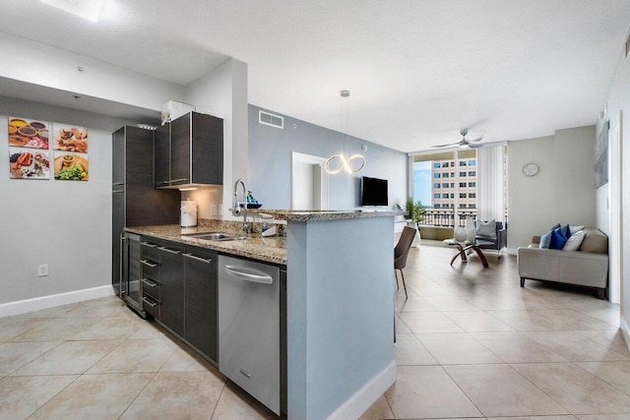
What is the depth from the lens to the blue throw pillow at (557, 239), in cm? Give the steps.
Opposite edges: (559, 226), (559, 249)
True size across the line of sight: about 32.5 cm
Size in pixels = 249 - 226 = 23 px
Focal length: about 290 px
Depth = focal length * true size / size in pixels = 290 * 32.5 / 23 = 409.8 cm
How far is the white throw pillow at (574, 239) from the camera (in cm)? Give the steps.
Opposite edges: (582, 229), (570, 251)
True size across the line of sight: about 33.5 cm
Size in pixels = sqrt((582 - 570)^2 + (251 - 229)^2) = 25 px
Depth = focal length * true size / size in pixels = 290 * 33.5 / 25 = 388.6 cm
